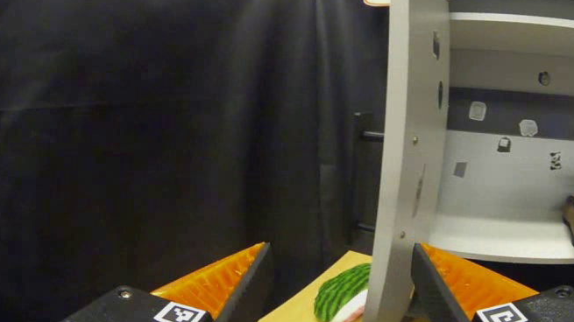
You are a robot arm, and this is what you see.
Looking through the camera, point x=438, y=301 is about 9.0cm away.
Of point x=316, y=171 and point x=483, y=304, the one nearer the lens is point x=483, y=304.
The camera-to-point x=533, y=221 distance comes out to 44.5cm.
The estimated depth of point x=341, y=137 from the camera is 91.9cm.
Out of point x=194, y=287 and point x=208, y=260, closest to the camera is point x=194, y=287.
